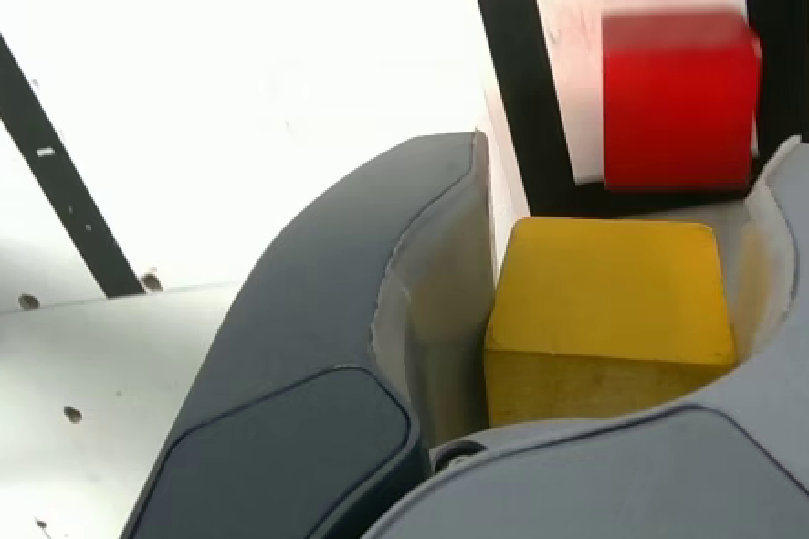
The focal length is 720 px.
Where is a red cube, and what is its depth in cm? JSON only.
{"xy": [682, 72], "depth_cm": 18.6}
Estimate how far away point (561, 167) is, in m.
0.247
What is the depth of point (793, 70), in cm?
22.1
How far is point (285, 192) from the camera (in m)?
0.267
